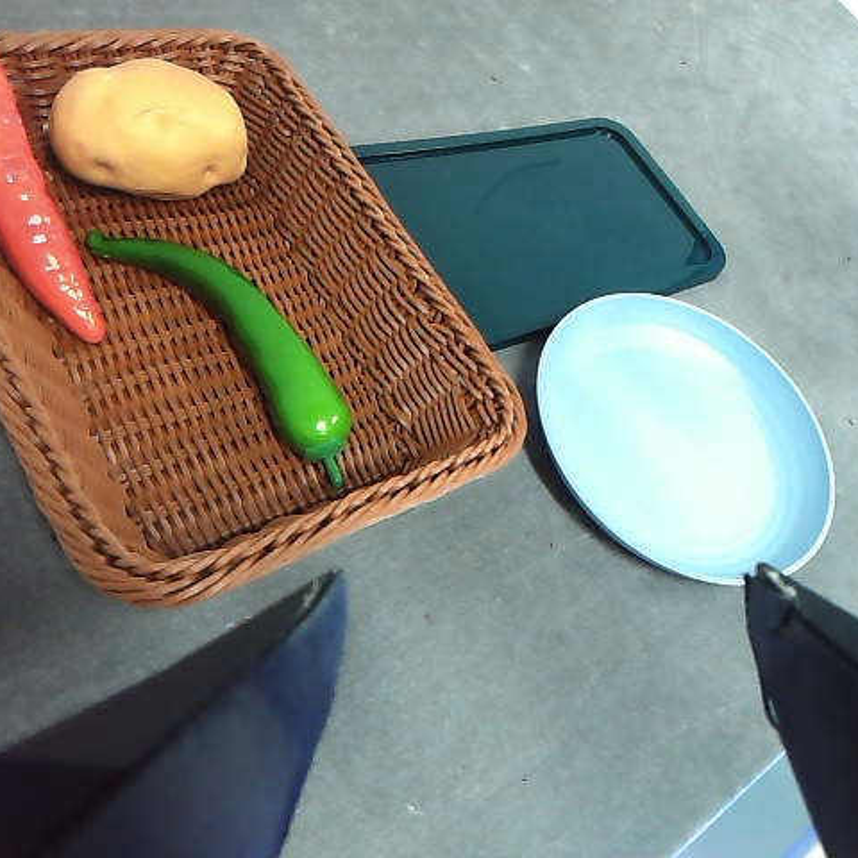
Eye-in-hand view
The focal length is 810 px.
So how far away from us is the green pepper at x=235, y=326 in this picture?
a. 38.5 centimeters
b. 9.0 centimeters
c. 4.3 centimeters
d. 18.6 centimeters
a
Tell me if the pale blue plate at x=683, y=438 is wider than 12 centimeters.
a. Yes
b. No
a
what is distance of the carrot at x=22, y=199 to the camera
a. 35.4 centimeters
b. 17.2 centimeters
a
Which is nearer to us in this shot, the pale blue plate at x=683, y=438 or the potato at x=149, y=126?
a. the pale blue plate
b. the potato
b
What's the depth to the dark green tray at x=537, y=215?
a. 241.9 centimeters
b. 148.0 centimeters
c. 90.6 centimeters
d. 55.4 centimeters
d
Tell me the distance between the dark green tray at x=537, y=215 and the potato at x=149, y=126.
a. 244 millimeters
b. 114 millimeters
a
